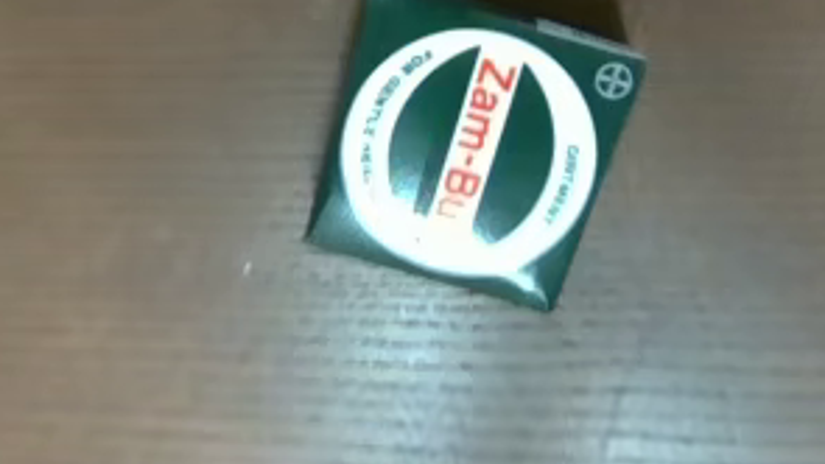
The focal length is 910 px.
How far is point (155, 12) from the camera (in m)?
0.222
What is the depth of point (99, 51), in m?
0.225
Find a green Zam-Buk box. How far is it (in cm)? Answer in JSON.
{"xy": [490, 96], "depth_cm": 19.5}
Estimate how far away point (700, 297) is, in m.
0.233
